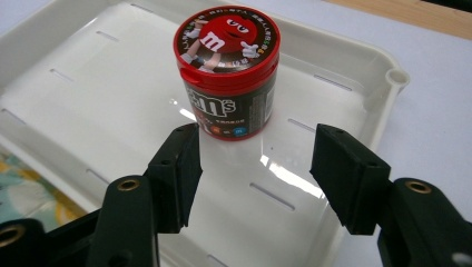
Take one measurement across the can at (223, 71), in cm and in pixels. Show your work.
Actual span ≈ 5.8 cm
Edge pixels: (178, 65), (275, 79)
Apparent span = sqrt((275 - 178)^2 + (79 - 65)^2) = 98 px
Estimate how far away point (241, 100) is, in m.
0.145
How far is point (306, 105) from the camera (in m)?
0.204
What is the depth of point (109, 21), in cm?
26.8
